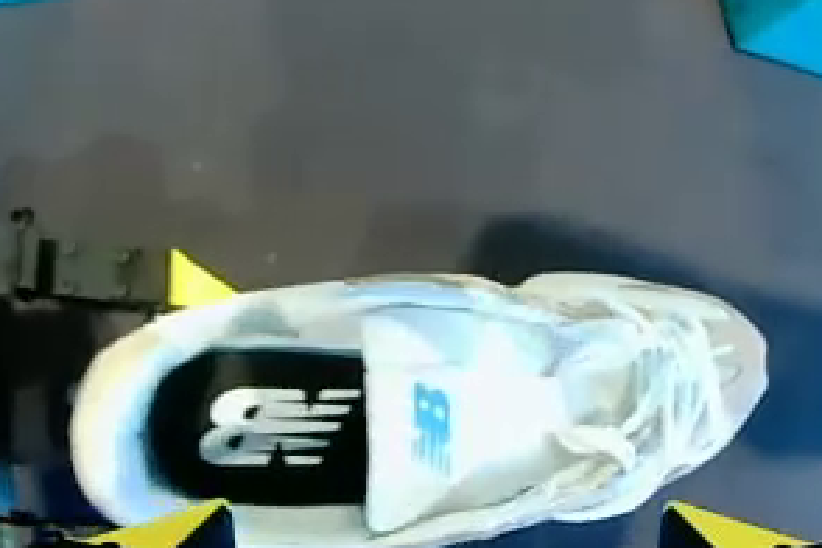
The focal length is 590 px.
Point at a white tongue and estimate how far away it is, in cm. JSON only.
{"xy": [462, 395], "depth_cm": 16.4}
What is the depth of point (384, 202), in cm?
26.8
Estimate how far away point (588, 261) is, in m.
0.29
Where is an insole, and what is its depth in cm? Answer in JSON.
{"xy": [253, 423], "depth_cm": 20.3}
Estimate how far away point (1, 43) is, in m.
0.22
